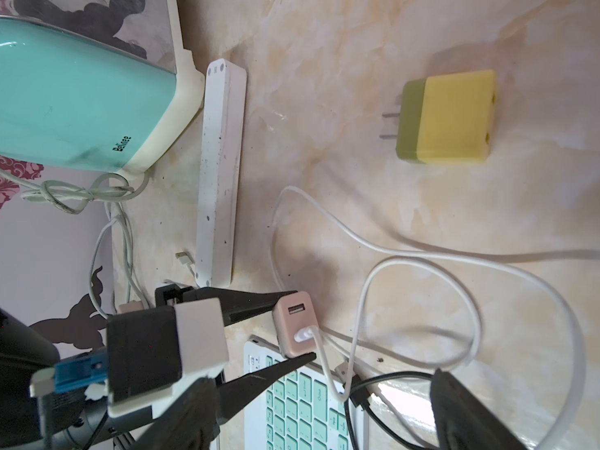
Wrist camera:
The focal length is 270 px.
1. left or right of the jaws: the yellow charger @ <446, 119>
My answer: right.
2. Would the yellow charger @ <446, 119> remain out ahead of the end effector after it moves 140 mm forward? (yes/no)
no
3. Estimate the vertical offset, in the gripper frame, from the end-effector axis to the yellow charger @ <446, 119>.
It's 74 mm up.
